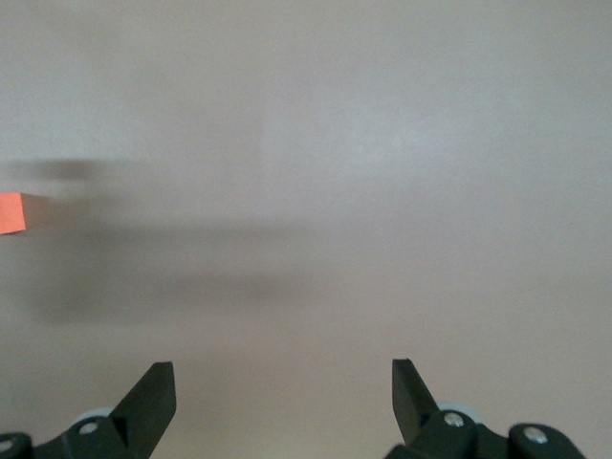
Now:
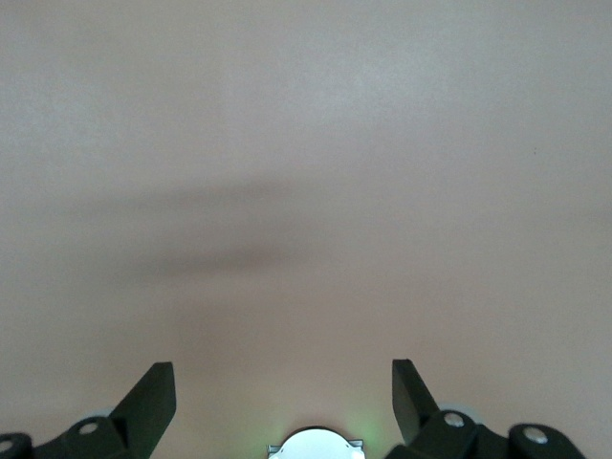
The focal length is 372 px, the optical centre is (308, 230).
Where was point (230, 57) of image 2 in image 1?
[274, 108]
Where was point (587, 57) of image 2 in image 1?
out of view
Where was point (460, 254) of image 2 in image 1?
[487, 325]
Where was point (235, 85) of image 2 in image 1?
[276, 134]
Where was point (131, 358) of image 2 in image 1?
hidden
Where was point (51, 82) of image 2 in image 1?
[101, 115]
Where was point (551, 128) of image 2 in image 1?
[589, 205]
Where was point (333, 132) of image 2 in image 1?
[367, 188]
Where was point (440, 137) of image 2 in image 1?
[474, 203]
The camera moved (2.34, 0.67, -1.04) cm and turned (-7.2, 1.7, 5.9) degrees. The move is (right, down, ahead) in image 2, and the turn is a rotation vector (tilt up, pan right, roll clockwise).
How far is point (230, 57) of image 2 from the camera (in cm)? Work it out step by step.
In image 1: (274, 108)
Lens distortion: small
Corrected for the turn = (274, 108) rotated by (7.2, -1.7, -5.9) degrees = (245, 58)
Disparity in x = 245 - 230 = 15 px
Pixels from centre = 245 - 308 = -63 px
Depth = (focal length × move right - pixels from centre × move ahead) / disparity = (372 × 2.34 - (-63) × (-1.04)) / 15 = (870.48 - 65.52) / 15 = 804.96 / 15 = 53.7 cm
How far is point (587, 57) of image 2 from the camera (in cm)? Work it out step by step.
In image 1: out of view, so can't triangulate
Depth by eye ≈ 53.1 cm
